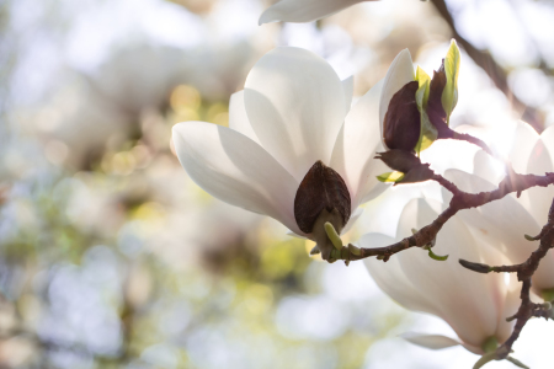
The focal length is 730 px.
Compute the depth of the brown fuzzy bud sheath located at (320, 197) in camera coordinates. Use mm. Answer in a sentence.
Looking through the camera, the brown fuzzy bud sheath located at (320, 197) is about 289 mm away.
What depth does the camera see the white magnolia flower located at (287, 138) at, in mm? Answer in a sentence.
The white magnolia flower located at (287, 138) appears at a camera distance of 299 mm.
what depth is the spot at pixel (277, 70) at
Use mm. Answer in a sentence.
The scene depth at the spot at pixel (277, 70) is 295 mm.
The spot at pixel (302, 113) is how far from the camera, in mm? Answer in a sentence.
The distance between the lens and the spot at pixel (302, 113) is 297 mm.
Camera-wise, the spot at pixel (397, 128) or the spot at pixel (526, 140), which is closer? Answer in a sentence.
Between the spot at pixel (397, 128) and the spot at pixel (526, 140), the one closer to the camera is the spot at pixel (397, 128).
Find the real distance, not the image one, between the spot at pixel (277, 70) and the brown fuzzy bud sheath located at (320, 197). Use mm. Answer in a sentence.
Measured in 3D, the distance from the spot at pixel (277, 70) to the brown fuzzy bud sheath located at (320, 197) is 54 mm.
